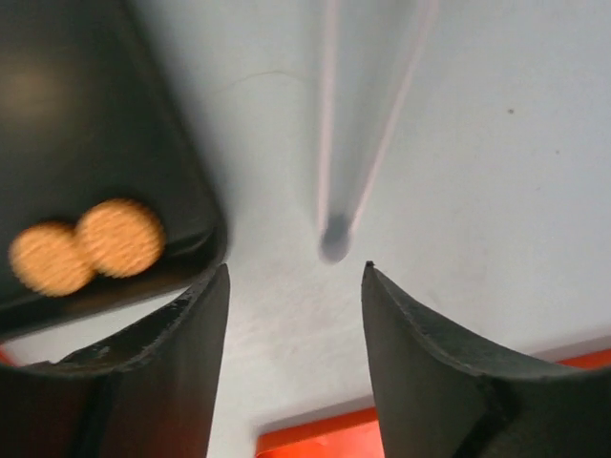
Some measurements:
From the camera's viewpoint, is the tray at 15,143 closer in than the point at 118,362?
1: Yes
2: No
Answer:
2
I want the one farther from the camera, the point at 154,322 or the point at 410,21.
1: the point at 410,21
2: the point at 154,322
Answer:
1
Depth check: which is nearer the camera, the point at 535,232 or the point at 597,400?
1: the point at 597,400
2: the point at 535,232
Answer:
1
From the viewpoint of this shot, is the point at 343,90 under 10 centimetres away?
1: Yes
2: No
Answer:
2
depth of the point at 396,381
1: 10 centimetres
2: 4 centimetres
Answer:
1
